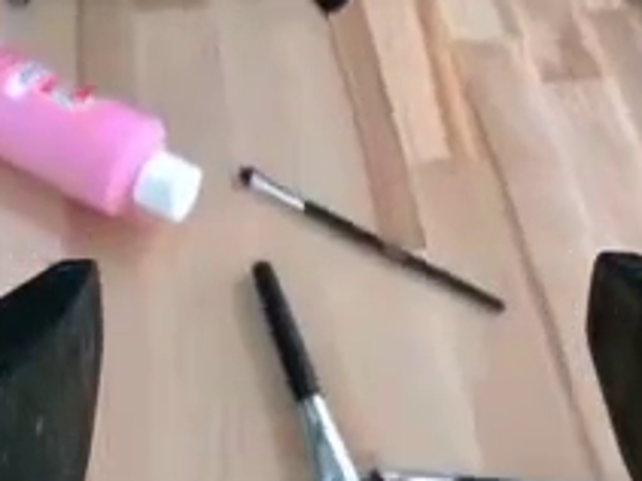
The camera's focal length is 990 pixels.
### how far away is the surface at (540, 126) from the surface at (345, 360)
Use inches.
approx. 7.0 inches

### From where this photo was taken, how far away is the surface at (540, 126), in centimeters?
approx. 53.1 centimeters

